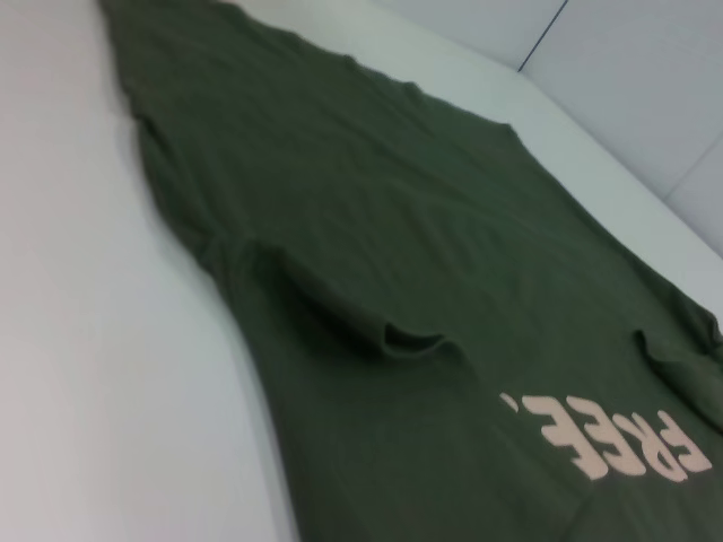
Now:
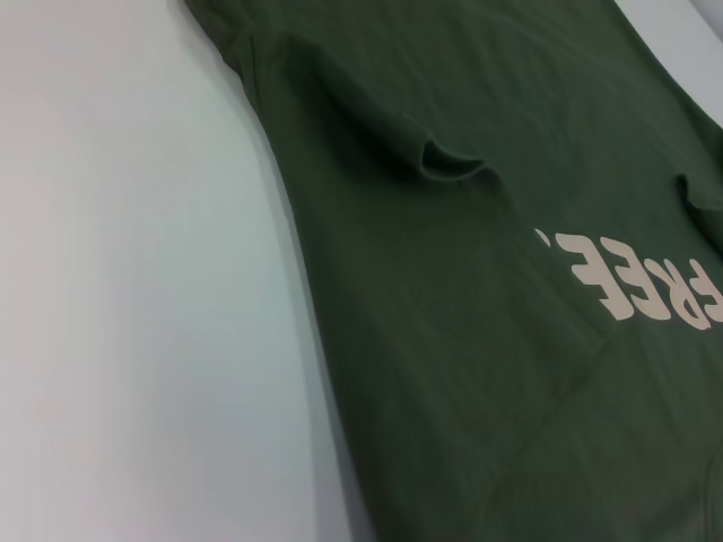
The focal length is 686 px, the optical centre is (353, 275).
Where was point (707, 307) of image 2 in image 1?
[682, 458]
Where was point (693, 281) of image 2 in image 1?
[663, 433]
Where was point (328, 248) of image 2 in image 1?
[299, 432]
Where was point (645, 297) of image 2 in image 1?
[618, 453]
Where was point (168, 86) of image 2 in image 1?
[147, 294]
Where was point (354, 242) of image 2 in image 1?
[324, 423]
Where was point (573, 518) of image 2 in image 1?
out of view
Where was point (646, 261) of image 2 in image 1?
[615, 416]
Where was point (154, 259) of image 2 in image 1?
[131, 458]
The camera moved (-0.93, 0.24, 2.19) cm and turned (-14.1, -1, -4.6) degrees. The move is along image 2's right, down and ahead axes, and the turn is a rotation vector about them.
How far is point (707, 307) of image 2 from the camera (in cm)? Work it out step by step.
Same point in image 1: (682, 458)
Lens distortion: small
With the camera's turn undone = (682, 458) rotated by (14.1, 1, 4.6) degrees = (675, 311)
Parallax in x = 675 − 707 = -32 px
Pixels from centre = 675 − 353 = 322 px
Depth = (focal length × move right − pixels from centre × move ahead) ÷ parallax = (686 × (-0.93) − 322 × 2.19) ÷ (-32) = (-637.98 − 705.18) ÷ (-32) = -1343.16 ÷ (-32) = 42.0 cm
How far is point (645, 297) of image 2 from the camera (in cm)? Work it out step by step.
Same point in image 1: (618, 453)
Lens distortion: small
With the camera's turn undone = (618, 453) rotated by (14.1, 1, 4.6) degrees = (614, 301)
Parallax in x = 614 − 645 = -31 px
Pixels from centre = 614 − 353 = 261 px
Depth = (focal length × move right − pixels from centre × move ahead) ÷ parallax = (686 × (-0.93) − 261 × 2.19) ÷ (-31) = (-637.98 − 571.59) ÷ (-31) = -1209.57 ÷ (-31) = 39.0 cm
